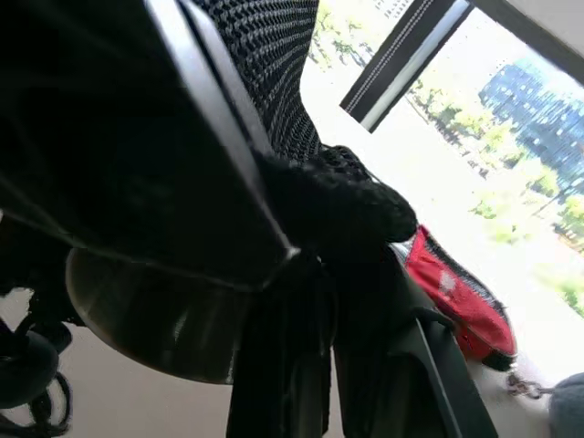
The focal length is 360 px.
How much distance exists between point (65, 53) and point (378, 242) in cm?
5.2

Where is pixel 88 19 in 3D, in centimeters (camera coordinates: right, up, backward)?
(-2.5, 2.6, -4.6)

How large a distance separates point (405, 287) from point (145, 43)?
5.4cm

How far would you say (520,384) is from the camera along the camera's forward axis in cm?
33.5

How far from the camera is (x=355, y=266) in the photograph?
67 millimetres

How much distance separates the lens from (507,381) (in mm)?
331

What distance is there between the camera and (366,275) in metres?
0.07

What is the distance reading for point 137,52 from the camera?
0.156 ft

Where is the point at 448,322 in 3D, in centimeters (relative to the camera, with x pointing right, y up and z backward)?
(2.7, -1.8, -6.0)

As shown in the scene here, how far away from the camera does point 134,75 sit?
0.05m

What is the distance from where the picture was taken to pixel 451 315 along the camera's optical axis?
0.34 meters

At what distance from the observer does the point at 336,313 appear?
66mm

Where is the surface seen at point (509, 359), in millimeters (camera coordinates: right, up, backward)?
(217, -138, -346)

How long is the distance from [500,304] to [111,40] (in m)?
0.51

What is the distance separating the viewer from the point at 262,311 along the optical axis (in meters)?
0.06
